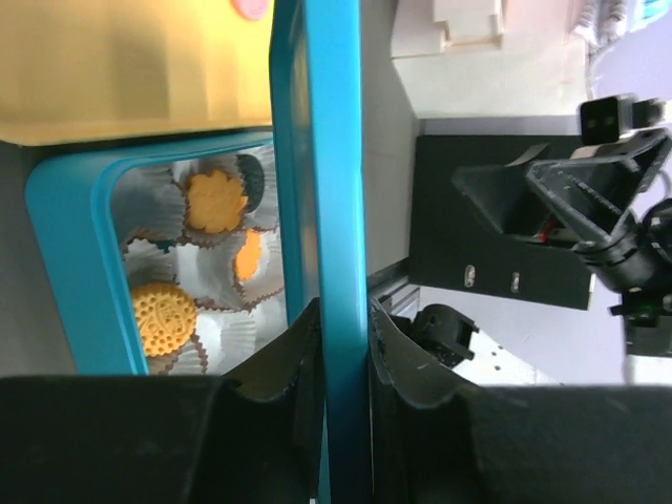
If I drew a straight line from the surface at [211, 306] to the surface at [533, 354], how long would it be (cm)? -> 70.2 centimetres
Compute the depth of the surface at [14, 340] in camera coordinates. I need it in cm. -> 19.6 centimetres
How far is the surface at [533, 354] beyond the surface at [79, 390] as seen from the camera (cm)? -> 75.2 centimetres
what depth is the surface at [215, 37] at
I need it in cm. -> 28.6 centimetres
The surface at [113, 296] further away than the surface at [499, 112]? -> No
